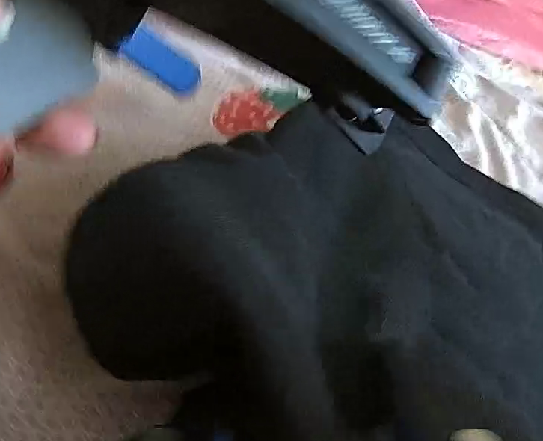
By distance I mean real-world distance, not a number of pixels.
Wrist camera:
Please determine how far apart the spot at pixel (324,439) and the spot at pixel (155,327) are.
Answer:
about 4.7 cm
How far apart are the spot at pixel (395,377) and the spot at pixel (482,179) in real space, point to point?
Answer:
about 15.4 cm
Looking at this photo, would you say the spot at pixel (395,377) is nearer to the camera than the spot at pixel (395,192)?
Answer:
yes
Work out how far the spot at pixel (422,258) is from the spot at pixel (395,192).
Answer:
about 3.3 cm
